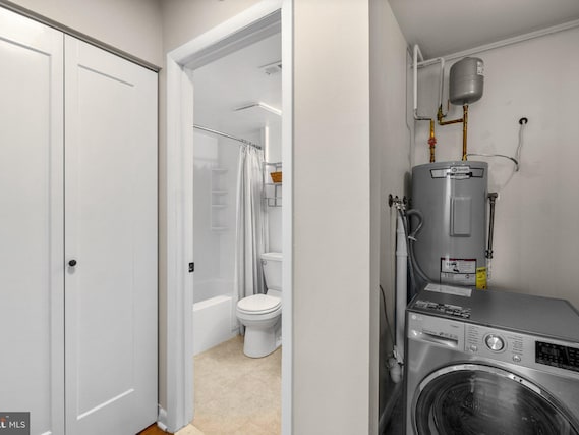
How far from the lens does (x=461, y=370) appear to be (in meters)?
1.12

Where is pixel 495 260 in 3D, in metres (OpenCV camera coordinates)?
(1.37, 0.28, 1.87)

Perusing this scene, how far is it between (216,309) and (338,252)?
210 centimetres

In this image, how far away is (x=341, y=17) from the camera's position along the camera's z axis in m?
1.05

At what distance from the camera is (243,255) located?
311 centimetres

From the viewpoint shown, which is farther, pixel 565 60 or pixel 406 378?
pixel 565 60

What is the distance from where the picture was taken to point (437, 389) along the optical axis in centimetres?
119

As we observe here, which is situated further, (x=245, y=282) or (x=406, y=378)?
(x=245, y=282)

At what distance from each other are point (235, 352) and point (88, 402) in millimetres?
1358

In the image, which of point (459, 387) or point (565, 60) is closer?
point (459, 387)

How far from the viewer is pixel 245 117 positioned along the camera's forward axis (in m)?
3.07

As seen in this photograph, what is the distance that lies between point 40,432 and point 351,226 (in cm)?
168

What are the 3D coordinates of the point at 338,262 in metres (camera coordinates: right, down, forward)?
(0.19, 0.17, 1.07)

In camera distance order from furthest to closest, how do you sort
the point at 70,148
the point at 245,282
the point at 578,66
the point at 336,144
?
the point at 245,282
the point at 578,66
the point at 70,148
the point at 336,144

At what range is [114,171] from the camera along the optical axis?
4.84 ft

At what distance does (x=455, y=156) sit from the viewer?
6.45 feet

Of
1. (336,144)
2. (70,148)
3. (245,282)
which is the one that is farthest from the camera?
(245,282)

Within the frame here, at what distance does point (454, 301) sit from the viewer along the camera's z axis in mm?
1354

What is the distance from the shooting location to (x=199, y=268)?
3.39 m

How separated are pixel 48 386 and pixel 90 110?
1334mm

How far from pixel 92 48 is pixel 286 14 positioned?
101cm

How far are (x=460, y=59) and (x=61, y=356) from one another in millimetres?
2944

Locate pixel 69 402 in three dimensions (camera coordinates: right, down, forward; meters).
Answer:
(-1.06, 0.90, 1.32)
